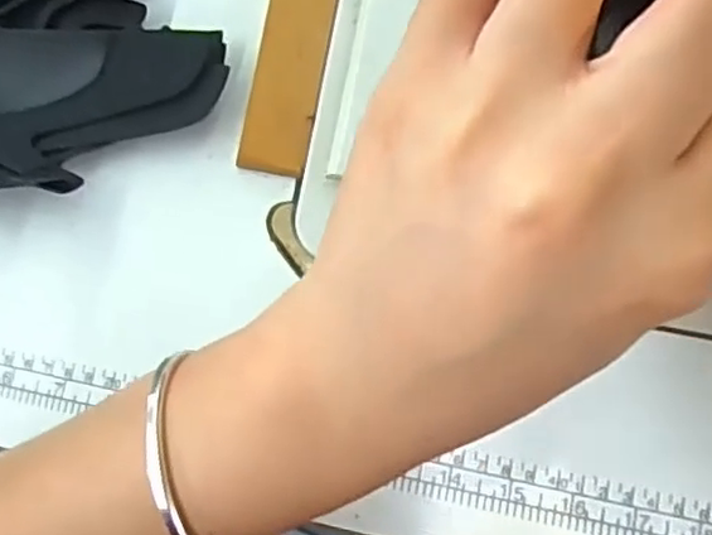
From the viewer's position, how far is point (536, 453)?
34.5cm

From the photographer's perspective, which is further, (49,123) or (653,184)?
(49,123)

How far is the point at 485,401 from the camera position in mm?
175

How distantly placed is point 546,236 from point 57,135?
286 millimetres

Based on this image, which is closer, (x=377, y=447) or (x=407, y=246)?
(x=407, y=246)

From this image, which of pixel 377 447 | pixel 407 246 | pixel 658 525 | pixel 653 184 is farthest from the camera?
pixel 658 525

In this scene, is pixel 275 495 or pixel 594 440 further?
pixel 594 440

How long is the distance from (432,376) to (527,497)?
7.68 inches

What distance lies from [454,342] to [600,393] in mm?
210

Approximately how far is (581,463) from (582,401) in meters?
0.026

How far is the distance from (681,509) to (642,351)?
66 millimetres

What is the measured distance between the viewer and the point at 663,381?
353mm

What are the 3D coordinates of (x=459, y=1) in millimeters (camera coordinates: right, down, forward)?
(21, -56, 172)

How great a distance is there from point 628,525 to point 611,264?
236mm

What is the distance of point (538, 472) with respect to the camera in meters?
0.344

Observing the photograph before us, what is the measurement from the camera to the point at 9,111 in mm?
362

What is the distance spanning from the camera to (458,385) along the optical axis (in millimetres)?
170

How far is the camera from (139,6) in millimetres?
380

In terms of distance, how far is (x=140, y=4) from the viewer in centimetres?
38.1

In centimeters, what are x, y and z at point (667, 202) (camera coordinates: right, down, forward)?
(5.1, -1.0, 13.8)

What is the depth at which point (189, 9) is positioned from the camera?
38.8 cm

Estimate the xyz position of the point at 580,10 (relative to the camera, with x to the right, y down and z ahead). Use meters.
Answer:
(0.041, -0.048, 0.158)

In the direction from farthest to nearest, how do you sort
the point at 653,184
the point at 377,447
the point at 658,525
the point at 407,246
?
the point at 658,525, the point at 377,447, the point at 407,246, the point at 653,184
